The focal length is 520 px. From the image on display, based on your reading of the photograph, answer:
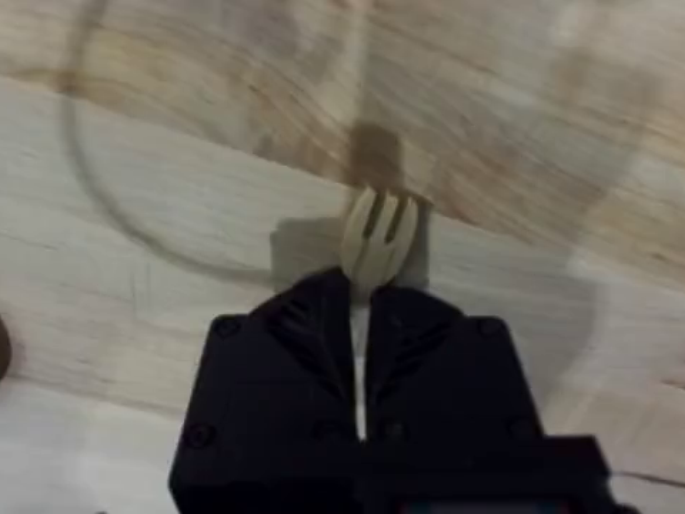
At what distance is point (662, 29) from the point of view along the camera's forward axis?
16.2cm

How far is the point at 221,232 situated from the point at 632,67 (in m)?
0.153

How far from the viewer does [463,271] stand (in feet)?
0.675

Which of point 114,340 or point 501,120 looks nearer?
point 501,120

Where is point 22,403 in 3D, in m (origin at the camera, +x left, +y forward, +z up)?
(0.145, 0.242, -0.067)

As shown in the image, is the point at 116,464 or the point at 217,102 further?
the point at 116,464

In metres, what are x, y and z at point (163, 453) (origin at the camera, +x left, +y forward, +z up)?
(0.087, 0.258, -0.096)

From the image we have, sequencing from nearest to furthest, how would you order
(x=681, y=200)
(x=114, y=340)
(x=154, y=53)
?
(x=154, y=53), (x=681, y=200), (x=114, y=340)

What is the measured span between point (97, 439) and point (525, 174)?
0.227m

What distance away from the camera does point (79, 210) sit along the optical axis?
0.634 feet

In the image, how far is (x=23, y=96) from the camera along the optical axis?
17.3 cm

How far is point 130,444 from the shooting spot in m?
0.255

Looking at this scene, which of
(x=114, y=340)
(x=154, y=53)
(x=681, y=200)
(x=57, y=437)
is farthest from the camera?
(x=57, y=437)

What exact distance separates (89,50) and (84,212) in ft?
0.190

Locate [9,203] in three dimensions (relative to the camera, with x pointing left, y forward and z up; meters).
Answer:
(0.121, 0.192, 0.020)

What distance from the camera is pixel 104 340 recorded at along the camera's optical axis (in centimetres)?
22.3

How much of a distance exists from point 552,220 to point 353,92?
0.292ft

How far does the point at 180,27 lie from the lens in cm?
16.2

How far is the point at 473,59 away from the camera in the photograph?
16.6 cm

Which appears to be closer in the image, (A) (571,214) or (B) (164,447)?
(A) (571,214)

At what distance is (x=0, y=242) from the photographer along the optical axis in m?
0.200

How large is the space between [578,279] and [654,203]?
1.55 inches
